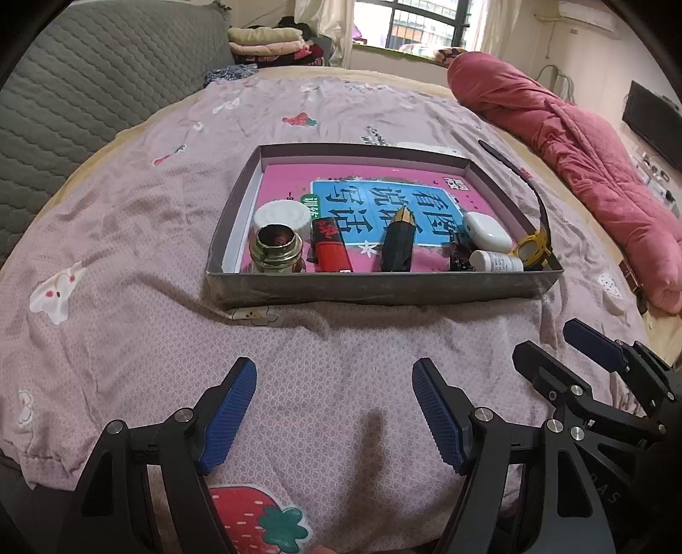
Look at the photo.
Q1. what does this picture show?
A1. it shows black gripper jaws in front of a shallow box of small odds and ends on a bed in a bedroom.

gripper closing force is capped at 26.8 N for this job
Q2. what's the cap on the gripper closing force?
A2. 26.8 N

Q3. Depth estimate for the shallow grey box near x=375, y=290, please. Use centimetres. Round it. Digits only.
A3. 17

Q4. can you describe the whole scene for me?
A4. a shallow grey box with a pink and blue printed inside sits on a bed with a pale mauve patterned cover, holding a mix of small items like a little jar, a red item and a yellow and black watch. black gripper jaws with blue pads reach in from the bottom of the view. behind it there's a rolled-up pink quilt, some folded fabric and a window.

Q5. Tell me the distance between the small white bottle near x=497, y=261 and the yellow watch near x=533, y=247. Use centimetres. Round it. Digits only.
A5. 6

